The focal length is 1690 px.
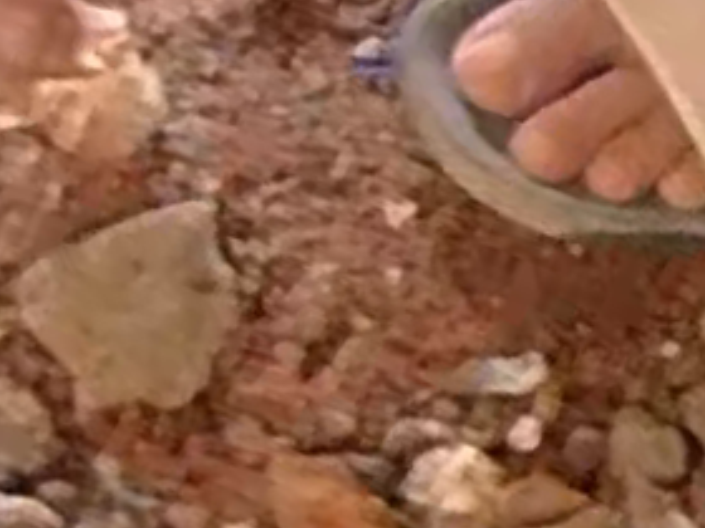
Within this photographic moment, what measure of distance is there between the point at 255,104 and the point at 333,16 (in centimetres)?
3.7

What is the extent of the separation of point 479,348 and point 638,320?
45 mm

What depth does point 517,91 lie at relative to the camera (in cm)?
47.1

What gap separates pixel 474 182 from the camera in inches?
17.96

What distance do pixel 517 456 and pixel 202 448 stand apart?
9.1 centimetres

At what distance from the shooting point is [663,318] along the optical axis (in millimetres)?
467

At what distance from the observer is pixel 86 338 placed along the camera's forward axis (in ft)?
1.613

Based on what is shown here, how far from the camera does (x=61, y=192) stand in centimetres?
50.7

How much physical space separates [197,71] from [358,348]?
0.100m

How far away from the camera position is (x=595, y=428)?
0.457 m

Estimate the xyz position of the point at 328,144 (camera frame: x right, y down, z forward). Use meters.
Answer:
(-0.007, -0.036, 0.501)

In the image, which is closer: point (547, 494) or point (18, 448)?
point (547, 494)

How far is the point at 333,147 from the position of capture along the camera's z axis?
500 millimetres

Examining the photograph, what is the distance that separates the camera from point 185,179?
1.631 ft

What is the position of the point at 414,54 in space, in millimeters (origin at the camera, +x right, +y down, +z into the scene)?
(18, -60, 478)

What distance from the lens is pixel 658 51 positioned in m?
0.451

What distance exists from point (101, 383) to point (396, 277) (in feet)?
0.292

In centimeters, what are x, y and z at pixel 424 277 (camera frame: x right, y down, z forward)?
(2.0, 0.4, 48.0)
